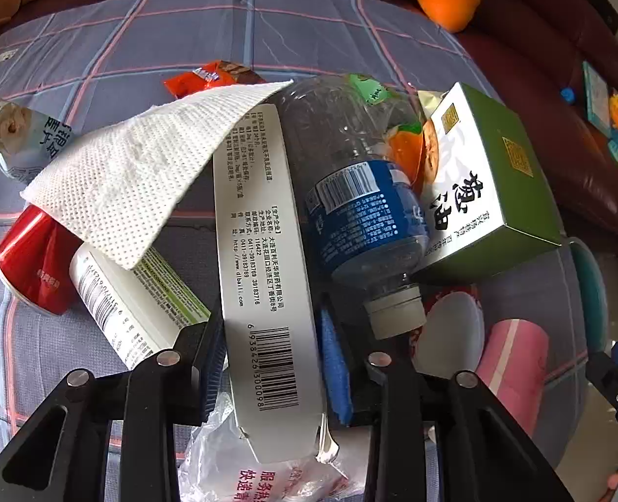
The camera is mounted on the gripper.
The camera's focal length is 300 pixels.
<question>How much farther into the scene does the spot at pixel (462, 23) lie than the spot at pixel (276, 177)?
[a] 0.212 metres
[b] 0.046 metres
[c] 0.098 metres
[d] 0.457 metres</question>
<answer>[d] 0.457 metres</answer>
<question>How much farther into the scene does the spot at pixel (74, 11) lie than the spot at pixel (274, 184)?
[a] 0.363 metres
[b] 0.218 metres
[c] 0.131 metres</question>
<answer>[c] 0.131 metres</answer>
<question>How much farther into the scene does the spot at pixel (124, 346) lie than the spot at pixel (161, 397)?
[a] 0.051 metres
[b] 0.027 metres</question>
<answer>[a] 0.051 metres</answer>
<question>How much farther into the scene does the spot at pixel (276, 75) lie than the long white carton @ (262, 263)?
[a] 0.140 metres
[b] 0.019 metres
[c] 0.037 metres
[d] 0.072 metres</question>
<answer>[a] 0.140 metres</answer>
